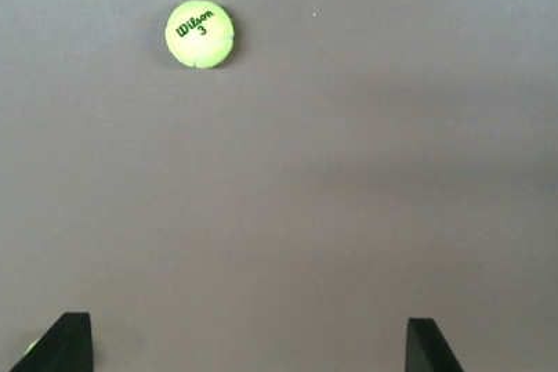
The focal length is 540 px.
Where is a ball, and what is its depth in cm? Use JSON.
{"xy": [199, 33], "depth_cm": 52.4}
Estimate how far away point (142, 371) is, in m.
0.666
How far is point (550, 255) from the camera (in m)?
0.647
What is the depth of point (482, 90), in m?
0.604
